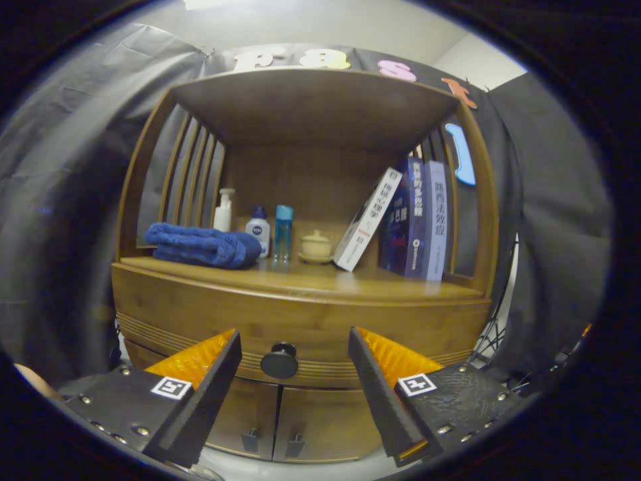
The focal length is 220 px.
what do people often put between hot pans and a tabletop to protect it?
a trivet
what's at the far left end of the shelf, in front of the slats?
a folded blue towel
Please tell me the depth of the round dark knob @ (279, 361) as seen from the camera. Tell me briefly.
I'd say 17.6cm.
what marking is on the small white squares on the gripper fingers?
black and white fiducial-style tags
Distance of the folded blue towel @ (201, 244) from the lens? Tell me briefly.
The depth is 28.4cm.
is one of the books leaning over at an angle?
yes, the white one
